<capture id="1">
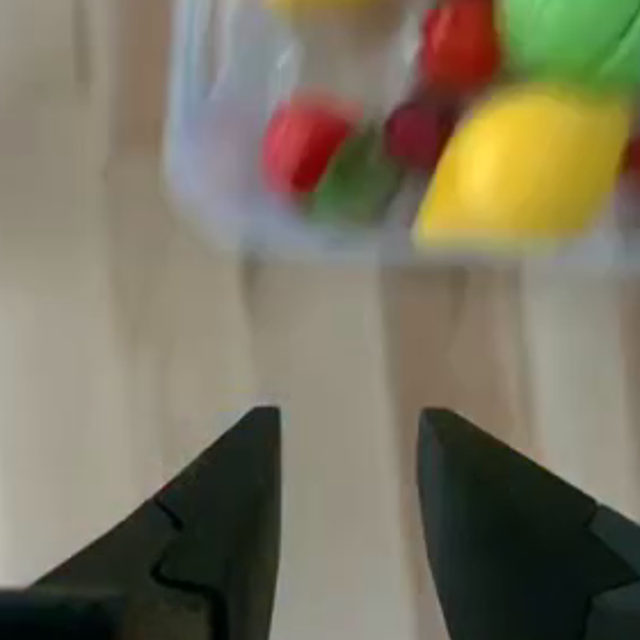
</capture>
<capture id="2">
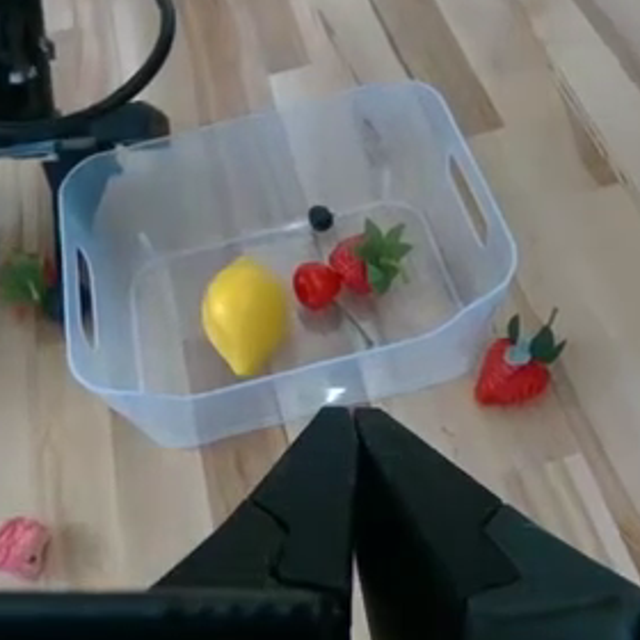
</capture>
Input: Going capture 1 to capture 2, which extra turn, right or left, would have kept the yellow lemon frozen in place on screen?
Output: left
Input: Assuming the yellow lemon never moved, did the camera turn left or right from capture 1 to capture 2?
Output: right
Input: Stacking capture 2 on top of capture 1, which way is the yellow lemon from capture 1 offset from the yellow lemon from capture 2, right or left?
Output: right
